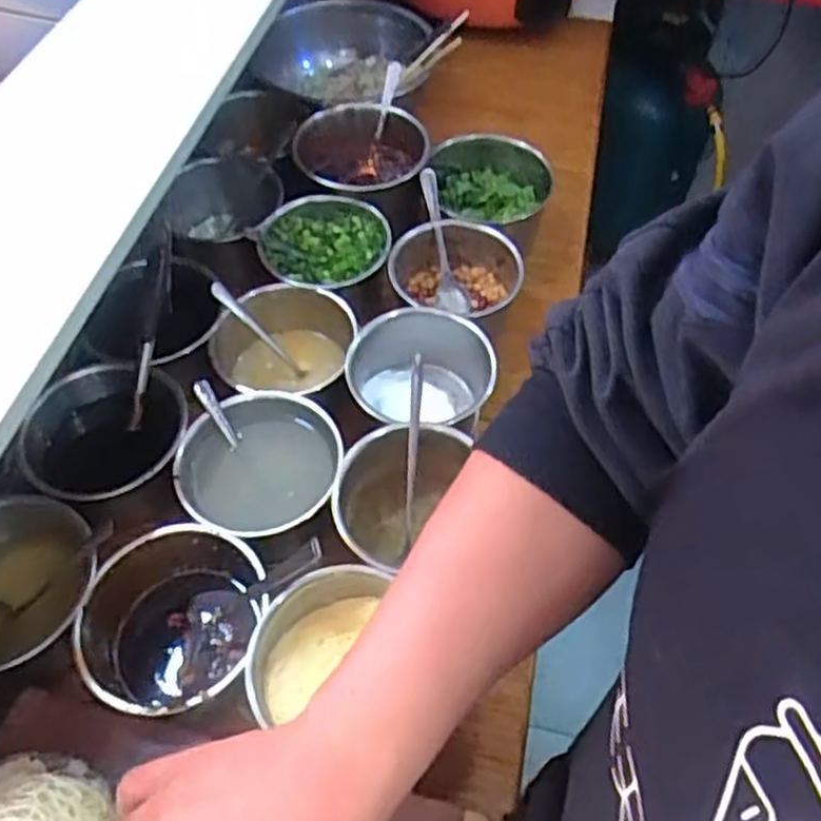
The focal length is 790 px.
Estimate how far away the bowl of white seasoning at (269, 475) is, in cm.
67.7
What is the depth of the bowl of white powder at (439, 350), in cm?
75.7
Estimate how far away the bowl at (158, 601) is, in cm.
60.7
